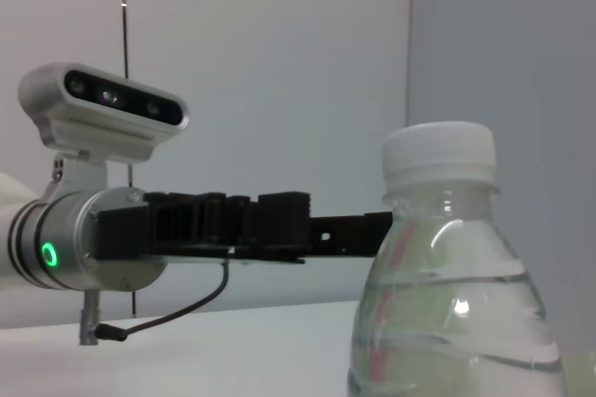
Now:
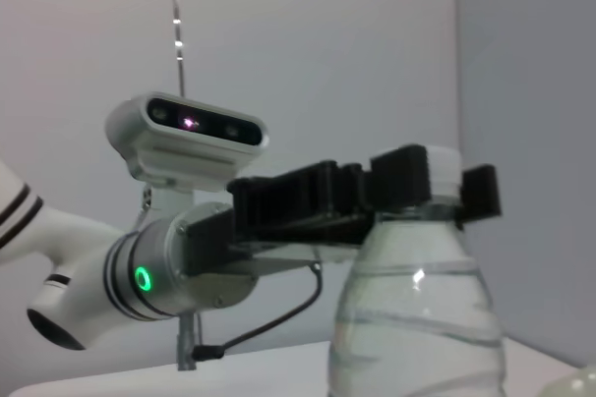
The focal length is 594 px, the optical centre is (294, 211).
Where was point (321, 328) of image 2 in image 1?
[256, 296]
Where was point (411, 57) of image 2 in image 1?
[368, 33]
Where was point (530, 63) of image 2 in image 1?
[480, 52]
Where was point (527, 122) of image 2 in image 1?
[472, 110]
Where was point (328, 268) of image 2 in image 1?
hidden
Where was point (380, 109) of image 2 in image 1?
[332, 83]
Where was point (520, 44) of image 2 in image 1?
[473, 32]
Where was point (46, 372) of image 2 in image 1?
out of view
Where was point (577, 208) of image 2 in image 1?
[509, 200]
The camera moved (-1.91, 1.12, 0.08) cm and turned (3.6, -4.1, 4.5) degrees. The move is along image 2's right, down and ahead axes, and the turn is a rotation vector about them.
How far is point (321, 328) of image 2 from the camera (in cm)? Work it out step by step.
Same point in image 1: (256, 296)
Lens distortion: small
With the camera's turn undone = (256, 296) rotated by (-3.6, 4.1, -4.5) degrees = (307, 335)
Disparity in x = 307 - 321 = -14 px
Pixels from centre = 307 - 294 = 13 px
Depth = (focal length · move right - pixels from centre · move ahead) / disparity = (594 · (-1.91) - 13 · 0.08) / (-14) = (-1134.54 - 1.04) / (-14) = -1135.58 / (-14) = 81.1 cm
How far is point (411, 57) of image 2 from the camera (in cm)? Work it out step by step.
Same point in image 1: (368, 33)
Lens distortion: small
With the camera's turn undone = (368, 33) rotated by (-3.6, 4.1, -4.5) degrees = (397, 64)
Disparity in x = 397 - 411 = -14 px
Pixels from centre = 397 - 294 = 103 px
Depth = (focal length · move right - pixels from centre · move ahead) / disparity = (594 · (-1.91) - 103 · 0.08) / (-14) = (-1134.54 - 8.24) / (-14) = -1142.78 / (-14) = 81.6 cm
